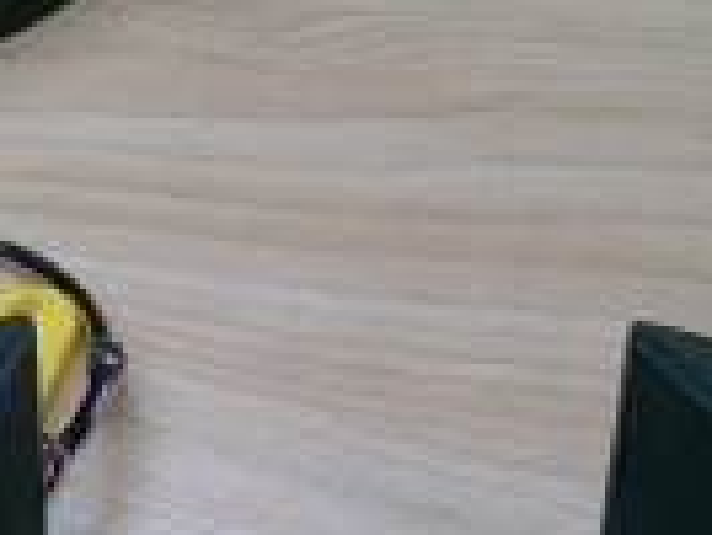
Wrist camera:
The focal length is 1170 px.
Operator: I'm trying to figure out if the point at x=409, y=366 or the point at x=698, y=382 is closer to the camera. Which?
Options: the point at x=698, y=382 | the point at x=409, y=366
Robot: the point at x=698, y=382
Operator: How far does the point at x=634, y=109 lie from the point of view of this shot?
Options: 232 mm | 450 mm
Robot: 232 mm
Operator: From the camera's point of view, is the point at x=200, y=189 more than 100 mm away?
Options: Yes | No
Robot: Yes
